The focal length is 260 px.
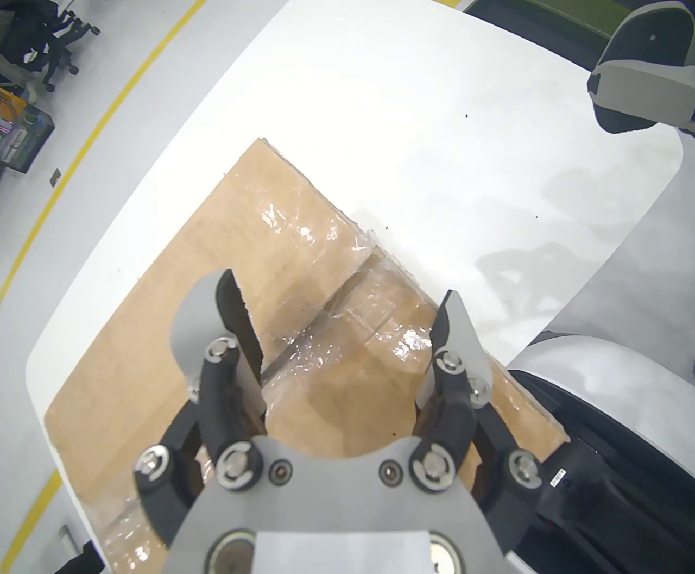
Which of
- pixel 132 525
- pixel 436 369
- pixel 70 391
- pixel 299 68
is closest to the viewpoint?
pixel 436 369

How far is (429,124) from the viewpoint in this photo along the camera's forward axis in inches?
12.25

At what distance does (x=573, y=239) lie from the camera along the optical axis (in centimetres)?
25.2

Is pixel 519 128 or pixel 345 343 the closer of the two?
pixel 345 343

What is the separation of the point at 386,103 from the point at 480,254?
0.757ft

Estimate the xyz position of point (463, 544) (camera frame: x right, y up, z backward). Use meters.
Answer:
(0.025, -0.052, -0.049)

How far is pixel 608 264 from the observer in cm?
72.5

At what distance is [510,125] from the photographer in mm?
284

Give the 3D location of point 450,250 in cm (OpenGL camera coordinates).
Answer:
(12.5, 4.3, -28.7)

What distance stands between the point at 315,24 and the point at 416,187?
1.083 ft

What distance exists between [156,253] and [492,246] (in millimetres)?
482

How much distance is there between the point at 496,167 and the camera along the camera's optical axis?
0.283m

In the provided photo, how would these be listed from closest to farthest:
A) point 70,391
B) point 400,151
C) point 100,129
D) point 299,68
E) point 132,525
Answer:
point 132,525, point 70,391, point 400,151, point 299,68, point 100,129

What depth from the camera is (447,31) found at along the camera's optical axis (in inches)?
12.59

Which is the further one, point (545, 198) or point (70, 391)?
point (545, 198)

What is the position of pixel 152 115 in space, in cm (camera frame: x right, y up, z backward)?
(-106.9, 100.1, -141.5)

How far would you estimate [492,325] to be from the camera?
26.5cm

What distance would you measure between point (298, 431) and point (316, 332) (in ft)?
0.180

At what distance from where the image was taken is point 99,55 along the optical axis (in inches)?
68.65

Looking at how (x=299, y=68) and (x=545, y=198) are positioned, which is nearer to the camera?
(x=545, y=198)

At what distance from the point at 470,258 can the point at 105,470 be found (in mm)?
375

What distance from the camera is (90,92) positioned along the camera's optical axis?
167.5 cm

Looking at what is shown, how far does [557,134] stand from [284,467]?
0.391 meters
